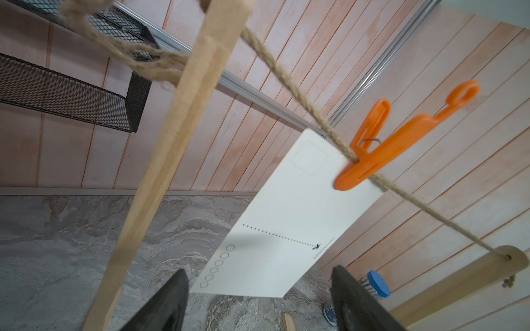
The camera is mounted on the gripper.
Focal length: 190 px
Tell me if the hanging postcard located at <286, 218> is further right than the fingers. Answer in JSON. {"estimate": true}
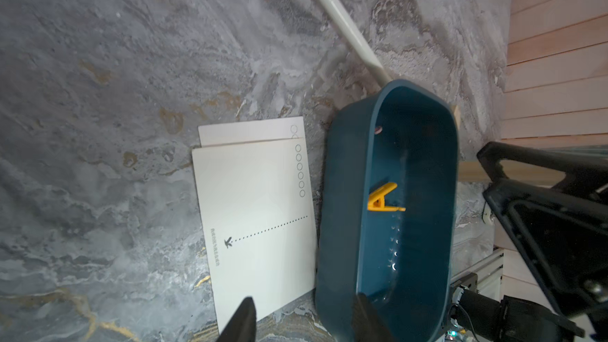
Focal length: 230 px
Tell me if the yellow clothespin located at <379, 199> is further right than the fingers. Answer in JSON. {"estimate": true}
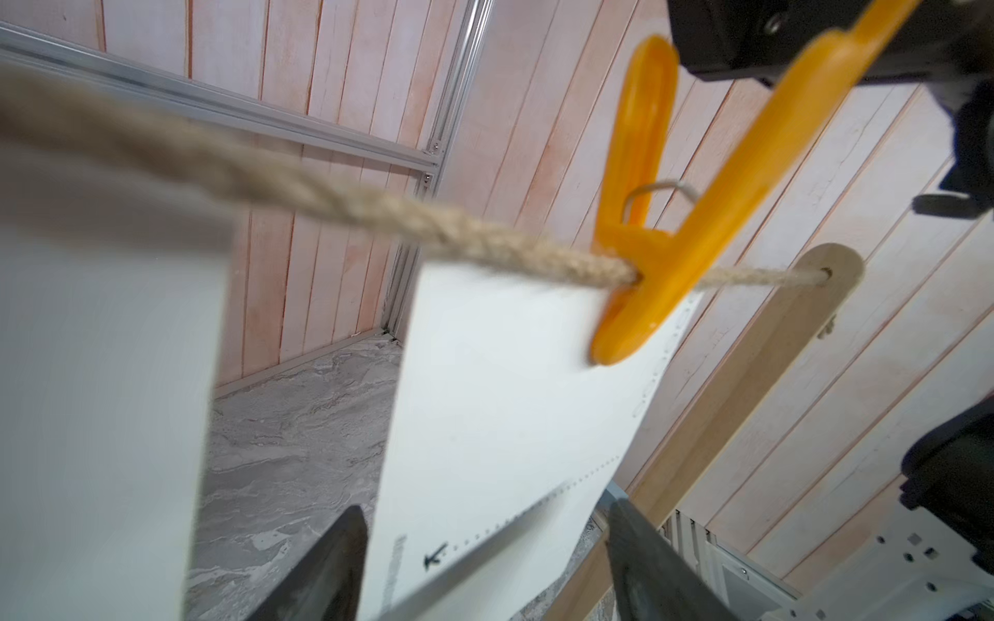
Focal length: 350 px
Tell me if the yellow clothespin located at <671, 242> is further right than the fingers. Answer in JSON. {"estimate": true}
